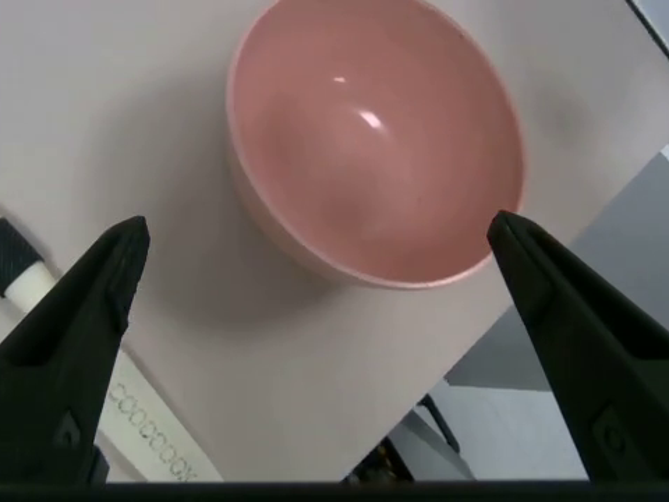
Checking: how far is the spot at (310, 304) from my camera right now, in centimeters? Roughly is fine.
24cm
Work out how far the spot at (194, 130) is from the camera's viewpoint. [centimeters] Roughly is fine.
23cm
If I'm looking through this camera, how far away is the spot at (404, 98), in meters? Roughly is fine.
0.25m
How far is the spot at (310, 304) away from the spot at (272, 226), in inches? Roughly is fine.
3in
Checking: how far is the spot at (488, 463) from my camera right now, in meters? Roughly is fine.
1.17m
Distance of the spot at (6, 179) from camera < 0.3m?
Yes
